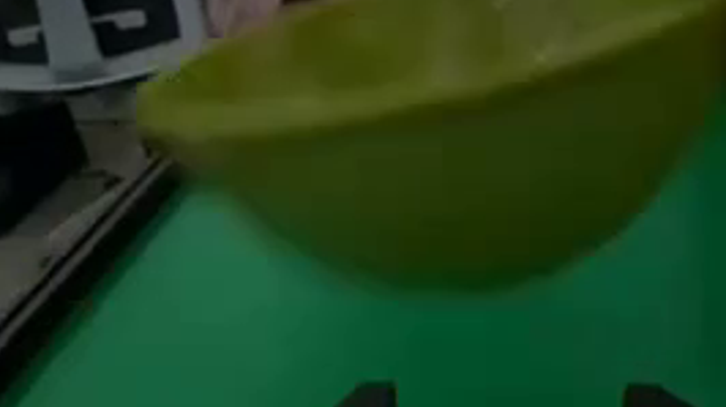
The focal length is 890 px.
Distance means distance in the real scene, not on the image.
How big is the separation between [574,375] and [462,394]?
4.7 cm

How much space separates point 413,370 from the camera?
1.258 ft

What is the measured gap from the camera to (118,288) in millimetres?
494

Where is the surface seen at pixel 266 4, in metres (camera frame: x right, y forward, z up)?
(-0.207, 2.012, 0.434)

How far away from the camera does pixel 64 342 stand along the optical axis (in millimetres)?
458

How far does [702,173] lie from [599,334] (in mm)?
150

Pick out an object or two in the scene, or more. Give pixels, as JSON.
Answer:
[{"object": "yellow-green bowl", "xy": [457, 102]}]

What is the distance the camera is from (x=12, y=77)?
6.527 ft

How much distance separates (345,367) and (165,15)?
161.6cm

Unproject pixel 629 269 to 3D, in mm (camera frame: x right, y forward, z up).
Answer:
(129, 416, -31)

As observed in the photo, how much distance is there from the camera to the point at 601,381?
35.3 cm

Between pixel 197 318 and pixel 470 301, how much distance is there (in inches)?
5.45

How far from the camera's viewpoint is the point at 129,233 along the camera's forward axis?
53.9 cm

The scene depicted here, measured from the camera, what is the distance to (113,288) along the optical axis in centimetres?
49.5

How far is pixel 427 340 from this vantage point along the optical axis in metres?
0.401
